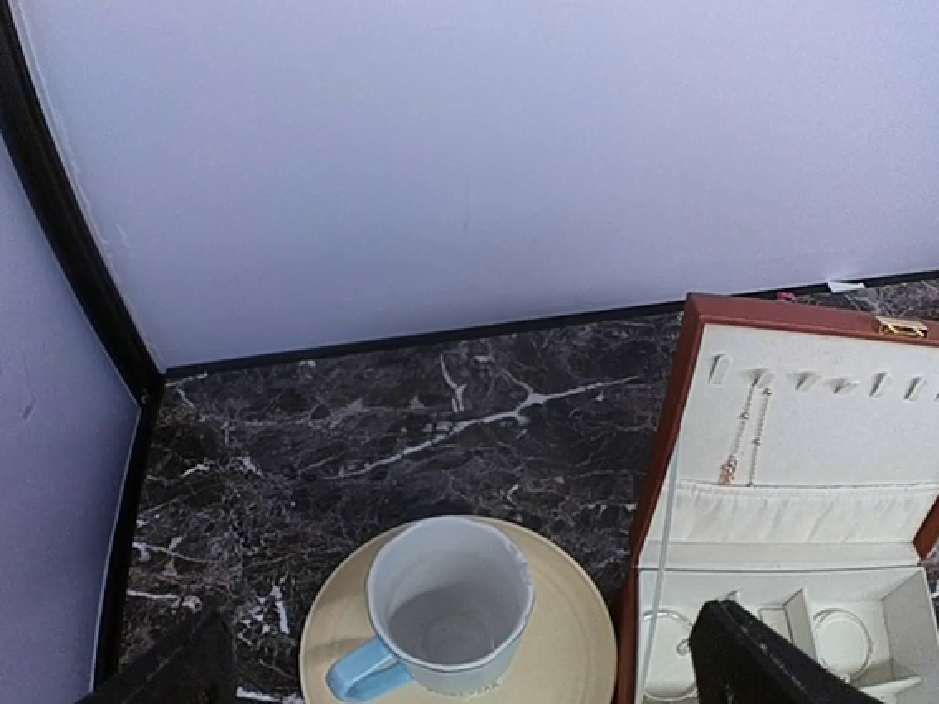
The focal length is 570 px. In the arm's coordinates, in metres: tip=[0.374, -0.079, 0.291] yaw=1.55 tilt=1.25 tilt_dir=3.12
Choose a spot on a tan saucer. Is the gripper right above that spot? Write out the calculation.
Tan saucer: pixel (553, 694)
Going straight down, the gripper lands: below the image
Gap right in the image ≈ 0.052 m
Gap up in the image ≈ 0.045 m
Image right, in the arm's axes = (cos(yaw), sin(yaw)) = (cos(1.55), sin(1.55)) = (0.021, 1.000)
Image up, in the arm's axes = (-sin(yaw), cos(yaw)) = (-1.000, 0.021)
Move = gap right × image right + gap up × image up = 0.052 × (0.021, 1.000) + 0.045 × (-1.000, 0.021) = (-0.044, 0.053) m
Goal = tip + move = (0.374, -0.079) + (-0.044, 0.053) = (0.330, -0.026) m
Length of the move = √((-0.044)² + 0.053²) = 0.069 m
Lined up (within 0.02 m)? 0.069 ≥ 0.02, so no
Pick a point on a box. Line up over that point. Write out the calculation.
Box: pixel (825, 438)
Going straight down, the gripper lands: below the image
Gap right in the image ≈ 0.208 m
Gap up in the image ≈ 0.135 m
Image right, in the arm's axes = (cos(yaw), sin(yaw)) = (cos(1.55), sin(1.55)) = (0.021, 1.000)
Image up, in the arm's axes = (-sin(yaw), cos(yaw)) = (-1.000, 0.021)
Move = gap right × image right + gap up × image up = 0.208 × (0.021, 1.000) + 0.135 × (-1.000, 0.021) = (-0.131, 0.211) m
Goal = tip + move = (0.374, -0.079) + (-0.131, 0.211) = (0.243, 0.132) m
Length of the move = √((-0.131)² + 0.211²) = 0.248 m
Already lined up (within 0.02 m)? 0.248 ≥ 0.02, so no
